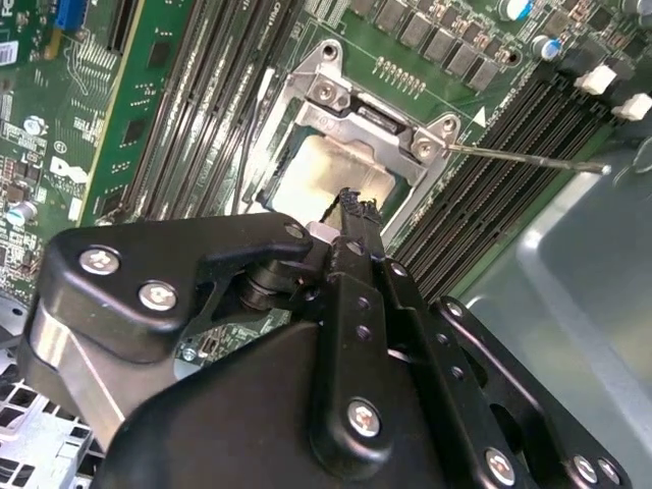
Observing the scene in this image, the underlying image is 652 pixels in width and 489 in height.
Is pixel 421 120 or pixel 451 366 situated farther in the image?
pixel 421 120

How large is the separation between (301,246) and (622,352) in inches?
4.42

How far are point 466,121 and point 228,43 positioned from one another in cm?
9.7

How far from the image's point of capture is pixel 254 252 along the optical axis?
9.7cm

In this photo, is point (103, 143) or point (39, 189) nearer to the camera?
point (103, 143)

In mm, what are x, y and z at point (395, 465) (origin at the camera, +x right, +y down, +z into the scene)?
(12, 36, 65)

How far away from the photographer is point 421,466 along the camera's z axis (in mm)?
67

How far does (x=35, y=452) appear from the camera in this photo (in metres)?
0.223

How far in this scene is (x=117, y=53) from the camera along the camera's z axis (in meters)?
0.143

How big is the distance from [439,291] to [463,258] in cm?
2.2

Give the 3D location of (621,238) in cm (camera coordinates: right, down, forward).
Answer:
(11.2, -0.1, 15.0)

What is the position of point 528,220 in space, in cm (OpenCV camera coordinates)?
(9.6, -1.0, 18.9)

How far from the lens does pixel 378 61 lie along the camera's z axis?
0.151 metres

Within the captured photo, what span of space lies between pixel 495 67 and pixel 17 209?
0.685 feet

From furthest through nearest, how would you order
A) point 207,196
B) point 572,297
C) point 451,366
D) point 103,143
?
point 207,196 > point 572,297 > point 103,143 > point 451,366

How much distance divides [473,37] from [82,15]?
14.1 centimetres

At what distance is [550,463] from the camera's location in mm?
81

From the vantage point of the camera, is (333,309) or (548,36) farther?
(548,36)

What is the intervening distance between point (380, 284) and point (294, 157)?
0.236 feet

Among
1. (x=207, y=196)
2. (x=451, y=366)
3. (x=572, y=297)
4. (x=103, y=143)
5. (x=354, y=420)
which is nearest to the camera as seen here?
(x=354, y=420)

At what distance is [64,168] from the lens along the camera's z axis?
17.5 cm

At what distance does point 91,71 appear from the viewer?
154 mm

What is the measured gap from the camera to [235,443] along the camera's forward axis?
0.183ft
